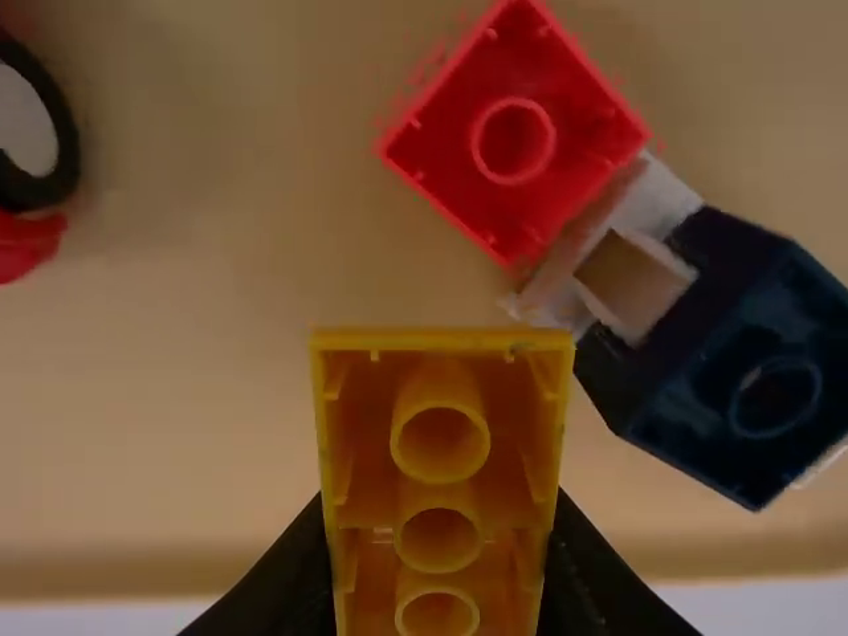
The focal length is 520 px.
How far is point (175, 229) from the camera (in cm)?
10.4
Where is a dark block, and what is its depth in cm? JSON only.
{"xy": [736, 350], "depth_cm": 7.6}
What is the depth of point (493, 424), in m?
0.077
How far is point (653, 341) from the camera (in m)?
0.084
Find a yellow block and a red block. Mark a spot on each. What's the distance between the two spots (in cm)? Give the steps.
Yellow block: at (440, 497), depth ≈ 7.1 cm
Red block: at (570, 126), depth ≈ 8.5 cm
Gap in the image plane ≈ 6.1 cm
Depth gap = 8.5 − 7.1 = 1.4 cm
Straight-line distance = √(gap in the image plane² + depth gap²) = √(6.1² + 1.4²) = 6.3 cm
